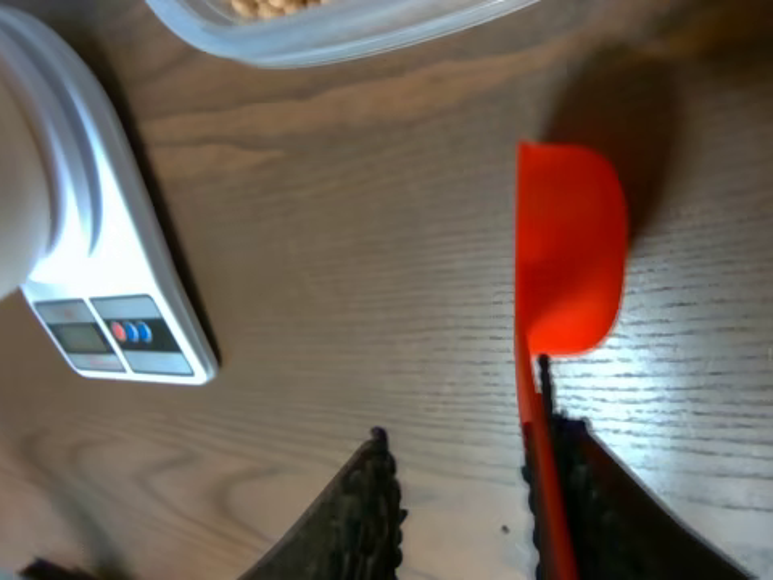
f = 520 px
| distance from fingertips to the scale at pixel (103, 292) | 29.8 centimeters |
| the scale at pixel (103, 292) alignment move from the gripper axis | 21.1 centimeters to the left, then 5.9 centimeters down |
